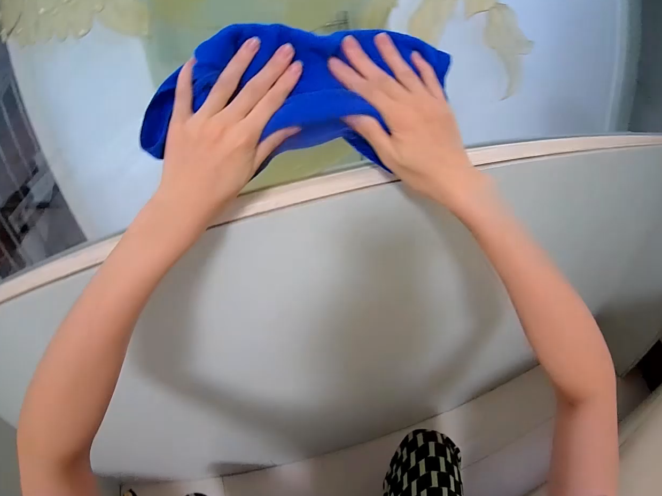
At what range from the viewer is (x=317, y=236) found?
0.341 m

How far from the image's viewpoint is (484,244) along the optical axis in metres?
0.261

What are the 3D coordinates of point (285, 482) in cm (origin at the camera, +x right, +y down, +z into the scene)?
(-12.7, 64.8, 74.3)

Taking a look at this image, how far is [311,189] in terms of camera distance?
31.9 centimetres

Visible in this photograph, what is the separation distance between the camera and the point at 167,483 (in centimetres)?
70.3

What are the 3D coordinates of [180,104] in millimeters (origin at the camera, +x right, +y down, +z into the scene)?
(-119, -116, 226)

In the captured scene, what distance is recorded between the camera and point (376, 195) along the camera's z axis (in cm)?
33.4

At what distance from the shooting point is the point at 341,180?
32.2 centimetres

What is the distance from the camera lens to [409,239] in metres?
0.374

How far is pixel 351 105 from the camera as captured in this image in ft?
0.818

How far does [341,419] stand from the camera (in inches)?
27.35

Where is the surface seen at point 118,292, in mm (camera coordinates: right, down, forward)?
(-150, 30, 198)
